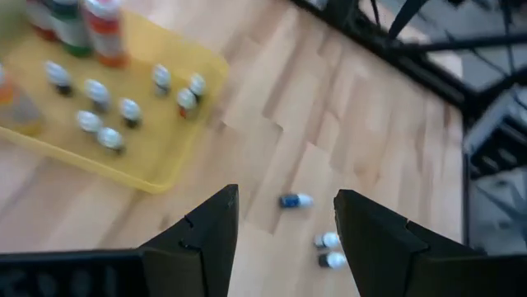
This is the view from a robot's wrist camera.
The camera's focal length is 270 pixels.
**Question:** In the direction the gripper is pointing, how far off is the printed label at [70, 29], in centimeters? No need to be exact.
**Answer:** 23 cm

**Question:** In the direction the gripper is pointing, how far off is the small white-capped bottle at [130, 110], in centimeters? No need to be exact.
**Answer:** 20 cm

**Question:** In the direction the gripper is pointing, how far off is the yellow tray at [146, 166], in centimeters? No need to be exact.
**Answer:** 20 cm

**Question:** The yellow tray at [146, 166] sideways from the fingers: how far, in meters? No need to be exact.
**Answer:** left by 0.15 m

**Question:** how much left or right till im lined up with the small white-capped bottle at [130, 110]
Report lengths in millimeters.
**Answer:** left by 163 mm

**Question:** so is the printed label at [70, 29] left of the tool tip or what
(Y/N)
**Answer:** Y

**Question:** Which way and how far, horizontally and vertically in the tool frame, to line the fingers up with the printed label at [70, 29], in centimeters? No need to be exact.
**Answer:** left by 23 cm; up by 8 cm

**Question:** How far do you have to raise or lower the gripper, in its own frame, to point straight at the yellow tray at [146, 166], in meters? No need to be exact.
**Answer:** down by 0.07 m

